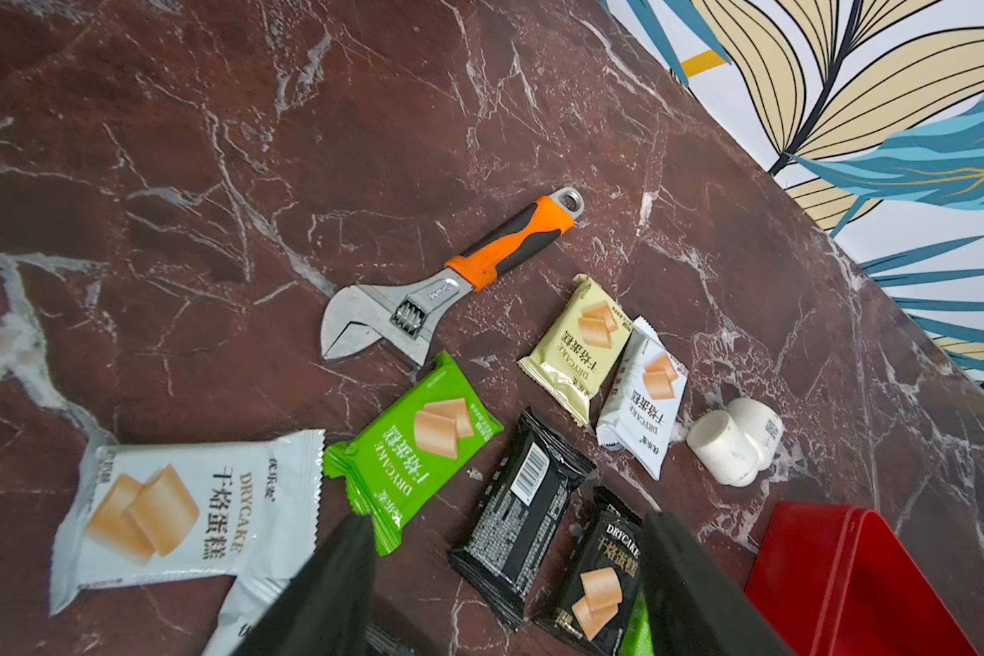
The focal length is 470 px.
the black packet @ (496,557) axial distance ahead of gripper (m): 0.084
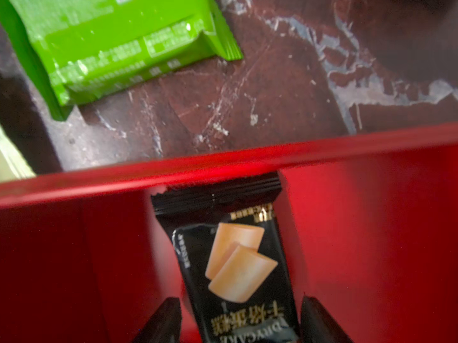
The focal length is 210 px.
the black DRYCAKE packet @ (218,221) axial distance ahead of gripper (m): 0.008
